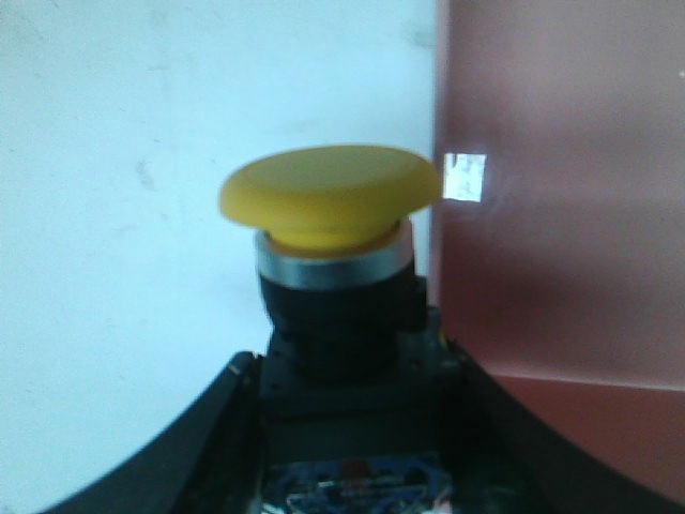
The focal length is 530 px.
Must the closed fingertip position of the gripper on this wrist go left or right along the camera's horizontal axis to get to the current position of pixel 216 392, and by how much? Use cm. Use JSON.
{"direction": "left", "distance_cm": 2.4}

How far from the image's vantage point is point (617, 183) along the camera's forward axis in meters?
0.252

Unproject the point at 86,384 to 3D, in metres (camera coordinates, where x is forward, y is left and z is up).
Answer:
(0.303, 0.144, -0.080)

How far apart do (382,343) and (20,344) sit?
11.16 inches

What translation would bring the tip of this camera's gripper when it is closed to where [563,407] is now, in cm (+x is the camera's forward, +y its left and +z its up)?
(13.4, -10.3, -4.5)

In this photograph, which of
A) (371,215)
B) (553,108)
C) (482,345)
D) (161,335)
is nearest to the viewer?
(371,215)

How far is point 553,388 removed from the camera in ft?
0.871

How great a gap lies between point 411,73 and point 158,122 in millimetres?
131

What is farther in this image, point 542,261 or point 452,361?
point 542,261

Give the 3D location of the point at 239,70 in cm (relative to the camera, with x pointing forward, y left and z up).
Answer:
(26.6, 5.0, 8.8)

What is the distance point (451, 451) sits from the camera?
7.7 cm

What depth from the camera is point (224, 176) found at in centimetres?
27.6

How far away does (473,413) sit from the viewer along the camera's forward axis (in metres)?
0.086

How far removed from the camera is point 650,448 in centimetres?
22.0

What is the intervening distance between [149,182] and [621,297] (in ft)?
0.808

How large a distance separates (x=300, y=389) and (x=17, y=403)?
0.288 metres

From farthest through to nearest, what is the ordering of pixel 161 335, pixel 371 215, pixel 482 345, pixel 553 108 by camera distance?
pixel 161 335 → pixel 482 345 → pixel 553 108 → pixel 371 215

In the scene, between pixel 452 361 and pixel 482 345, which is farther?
pixel 482 345

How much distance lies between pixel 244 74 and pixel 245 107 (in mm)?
16

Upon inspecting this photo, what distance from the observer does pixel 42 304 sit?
0.977ft

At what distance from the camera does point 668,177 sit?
0.816 ft

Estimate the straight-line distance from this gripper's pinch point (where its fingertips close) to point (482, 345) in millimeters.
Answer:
171

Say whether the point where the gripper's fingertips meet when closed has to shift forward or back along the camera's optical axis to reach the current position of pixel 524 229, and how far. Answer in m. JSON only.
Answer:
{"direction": "forward", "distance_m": 0.143}

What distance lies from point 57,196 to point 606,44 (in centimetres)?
28.5

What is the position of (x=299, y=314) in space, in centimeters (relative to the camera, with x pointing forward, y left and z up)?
(9.1, 0.7, -1.2)

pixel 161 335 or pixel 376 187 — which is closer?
pixel 376 187

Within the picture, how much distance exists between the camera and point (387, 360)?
97 millimetres
